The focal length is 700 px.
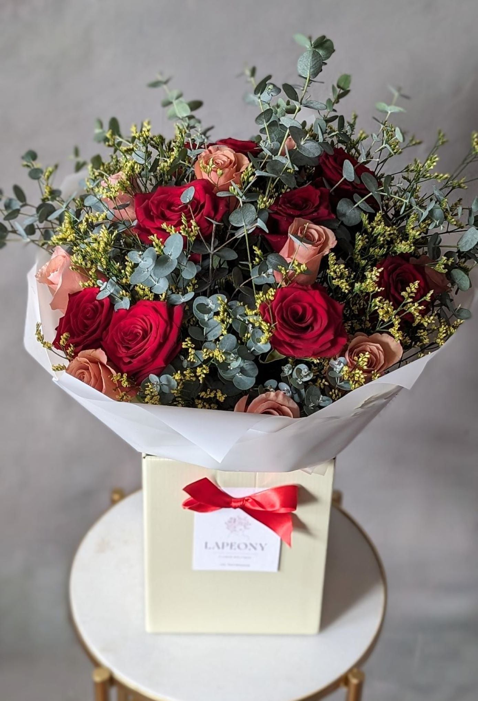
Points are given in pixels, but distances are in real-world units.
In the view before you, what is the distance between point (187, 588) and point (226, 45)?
0.91m

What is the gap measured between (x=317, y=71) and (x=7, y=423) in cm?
108

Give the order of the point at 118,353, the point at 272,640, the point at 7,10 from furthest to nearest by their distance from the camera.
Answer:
the point at 7,10 → the point at 272,640 → the point at 118,353

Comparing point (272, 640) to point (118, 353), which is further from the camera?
point (272, 640)

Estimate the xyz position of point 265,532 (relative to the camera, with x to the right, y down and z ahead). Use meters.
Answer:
(0.03, 0.23, 0.88)

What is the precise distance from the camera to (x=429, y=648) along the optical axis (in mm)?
1555

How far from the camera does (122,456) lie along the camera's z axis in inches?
63.1

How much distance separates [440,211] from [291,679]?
24.7 inches

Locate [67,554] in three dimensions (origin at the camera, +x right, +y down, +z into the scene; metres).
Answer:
(-0.40, 0.47, 1.62)

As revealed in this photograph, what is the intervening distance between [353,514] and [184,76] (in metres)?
1.04

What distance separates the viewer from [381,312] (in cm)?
72

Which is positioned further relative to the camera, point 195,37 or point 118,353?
point 195,37

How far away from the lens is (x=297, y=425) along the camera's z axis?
0.71m

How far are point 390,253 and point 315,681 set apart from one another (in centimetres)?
57

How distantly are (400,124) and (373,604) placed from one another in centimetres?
80

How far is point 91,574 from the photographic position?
3.55ft

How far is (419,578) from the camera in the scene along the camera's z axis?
1624mm

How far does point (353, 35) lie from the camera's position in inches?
47.1

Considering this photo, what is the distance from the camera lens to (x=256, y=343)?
0.72 meters

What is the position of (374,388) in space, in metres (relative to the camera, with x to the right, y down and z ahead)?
(0.14, 0.04, 0.72)

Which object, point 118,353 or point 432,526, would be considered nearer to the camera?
point 118,353

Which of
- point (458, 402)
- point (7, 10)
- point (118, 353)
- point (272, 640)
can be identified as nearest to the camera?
point (118, 353)

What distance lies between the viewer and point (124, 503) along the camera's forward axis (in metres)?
1.23
